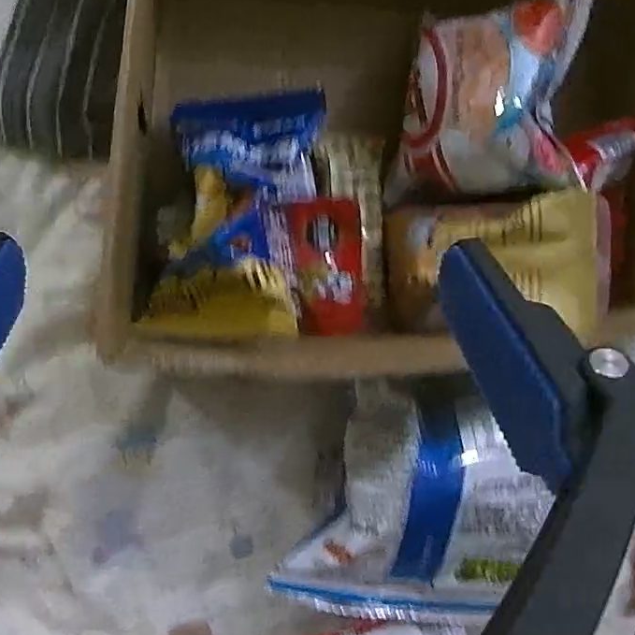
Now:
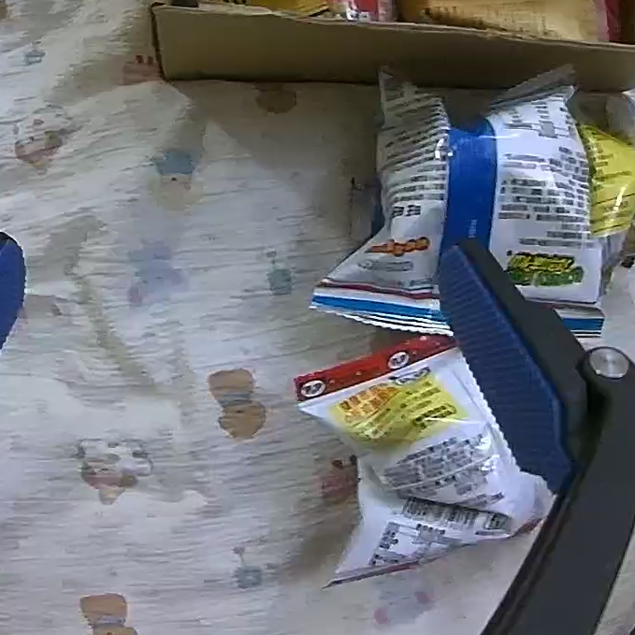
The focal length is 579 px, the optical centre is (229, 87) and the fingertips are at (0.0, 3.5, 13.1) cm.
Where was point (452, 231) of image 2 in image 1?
[408, 546]
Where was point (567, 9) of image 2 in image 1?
[567, 283]
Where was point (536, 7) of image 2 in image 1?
[533, 279]
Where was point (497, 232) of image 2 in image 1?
[453, 544]
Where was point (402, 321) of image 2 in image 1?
[353, 605]
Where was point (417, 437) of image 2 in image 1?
out of view
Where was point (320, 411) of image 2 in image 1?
out of view
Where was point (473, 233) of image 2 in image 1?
[429, 545]
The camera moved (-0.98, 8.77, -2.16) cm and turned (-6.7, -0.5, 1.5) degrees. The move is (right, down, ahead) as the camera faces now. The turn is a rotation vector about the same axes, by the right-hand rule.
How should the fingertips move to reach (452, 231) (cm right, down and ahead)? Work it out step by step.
Same point in image 1: (408, 546)
Lens distortion: too large to triangulate
Depth by eye ≈ 18.0 cm
Right of the camera ≈ 7.5 cm
Down from the camera ≈ 4.9 cm
Offset = (right, down, depth) - fingertips = (7.5, 4.9, 18.0) - (0.0, 3.5, 13.1) = (7.5, 1.4, 4.9) cm
Between the fingers? no
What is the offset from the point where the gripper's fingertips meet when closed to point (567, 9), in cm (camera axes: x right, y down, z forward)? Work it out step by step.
Same point in image 1: (567, 283)
Lens distortion: too large to triangulate
Depth by eye ≈ 22.9 cm
Right of the camera ≈ 15.3 cm
Down from the camera ≈ -3.5 cm
Offset = (right, down, depth) - fingertips = (15.3, -3.5, 22.9) - (0.0, 3.5, 13.1) = (15.3, -7.0, 9.8) cm
Between the fingers? no
